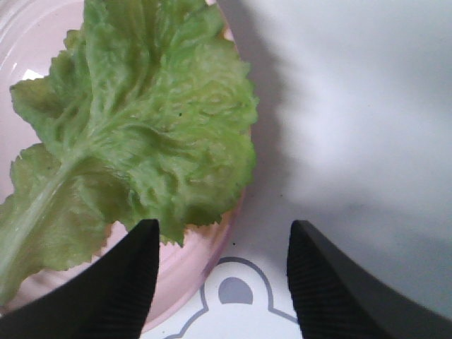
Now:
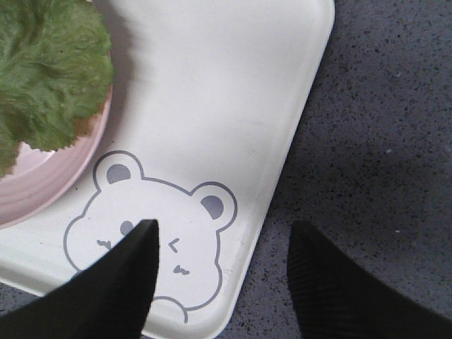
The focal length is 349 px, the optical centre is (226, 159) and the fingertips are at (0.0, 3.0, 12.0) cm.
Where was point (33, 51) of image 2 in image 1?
[142, 110]
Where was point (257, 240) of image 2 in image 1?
out of view
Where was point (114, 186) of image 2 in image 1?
[226, 308]
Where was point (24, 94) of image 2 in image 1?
[124, 170]
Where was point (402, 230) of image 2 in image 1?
out of view
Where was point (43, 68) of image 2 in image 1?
[153, 140]
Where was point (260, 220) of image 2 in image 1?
out of view
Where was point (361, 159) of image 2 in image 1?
out of view
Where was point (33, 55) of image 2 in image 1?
[142, 115]
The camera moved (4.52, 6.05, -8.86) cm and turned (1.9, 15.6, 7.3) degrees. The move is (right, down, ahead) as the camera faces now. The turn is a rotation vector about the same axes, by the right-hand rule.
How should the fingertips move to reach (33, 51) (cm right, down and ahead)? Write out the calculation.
Match in image 1: (142, 110)
Lens distortion: small
Corrected for the turn = (142, 110) rotated by (-1.9, -15.6, -7.3) degrees = (27, 136)
Parallax in y = 136 - 51 = 85 px
Pixels from centre = 136 - 159 = -23 px
Depth = (focal length · move down - pixels from centre · move ahead) / parallax = (349 · 6.05 - (-23) · (-8.86)) / 85 = (2111.45 - 203.78) / 85 = 1907.67 / 85 = 22.4 cm
Right of the camera ≈ -12.2 cm
Down from the camera ≈ -6.9 cm
Offset = (right, down, depth) - fingertips = (-12.2, -6.9, 22.4) - (0.0, 3.0, 12.0) = (-12.2, -9.9, 10.4) cm
Between the fingers? no
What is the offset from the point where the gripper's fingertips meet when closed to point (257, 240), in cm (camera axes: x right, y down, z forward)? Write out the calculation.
Match in image 1: out of view, so can't triangulate
Depth by eye ≈ 24.7 cm
Right of the camera = (x - centre x) · depth / focal length = (257 - 226) · 24.7 / 349 = 2.2 cm
Down from the camera = (y - centre y) · depth / focal length = (240 - 159) · 24.7 / 349 = 5.7 cm
Offset = (right, down, depth) - fingertips = (2.2, 5.7, 24.7) - (0.0, 3.0, 12.0) = (2.2, 2.7, 12.7) cm
Between the fingers? no
